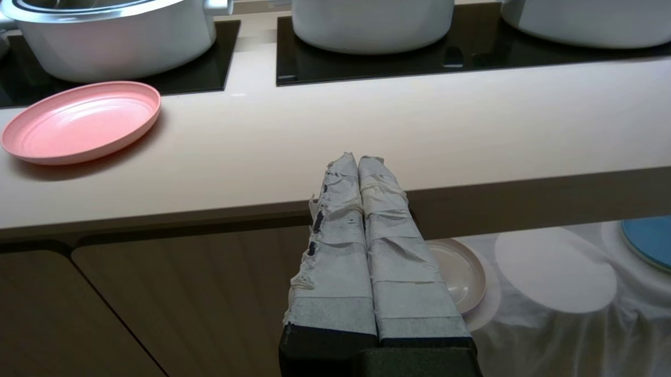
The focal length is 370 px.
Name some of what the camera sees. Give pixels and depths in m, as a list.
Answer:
- pink plate (82, 121): 0.511 m
- blue plate (657, 248): 0.826 m
- counter (416, 123): 0.495 m

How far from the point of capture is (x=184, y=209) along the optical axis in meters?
0.382

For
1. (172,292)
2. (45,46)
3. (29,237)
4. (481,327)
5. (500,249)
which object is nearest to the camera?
(29,237)

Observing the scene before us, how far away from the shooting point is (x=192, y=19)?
0.611 metres

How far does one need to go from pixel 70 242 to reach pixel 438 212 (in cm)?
41.1

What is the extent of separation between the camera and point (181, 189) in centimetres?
40.5

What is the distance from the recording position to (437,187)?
399 mm

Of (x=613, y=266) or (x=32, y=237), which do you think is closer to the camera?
(x=32, y=237)

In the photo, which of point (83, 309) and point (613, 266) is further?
point (613, 266)

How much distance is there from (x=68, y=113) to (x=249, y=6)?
1.679 feet

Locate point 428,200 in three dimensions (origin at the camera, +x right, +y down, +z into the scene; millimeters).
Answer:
(103, 14, 411)

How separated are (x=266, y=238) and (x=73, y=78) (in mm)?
455

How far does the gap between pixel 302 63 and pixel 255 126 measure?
8.19 inches

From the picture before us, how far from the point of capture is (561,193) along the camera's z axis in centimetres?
42.8

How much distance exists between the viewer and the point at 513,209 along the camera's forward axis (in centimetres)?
43.9

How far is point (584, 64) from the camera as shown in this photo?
616 millimetres

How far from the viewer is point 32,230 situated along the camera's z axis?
37.4cm

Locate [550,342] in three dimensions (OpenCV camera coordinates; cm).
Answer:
(43.2, 31.1, 74.3)
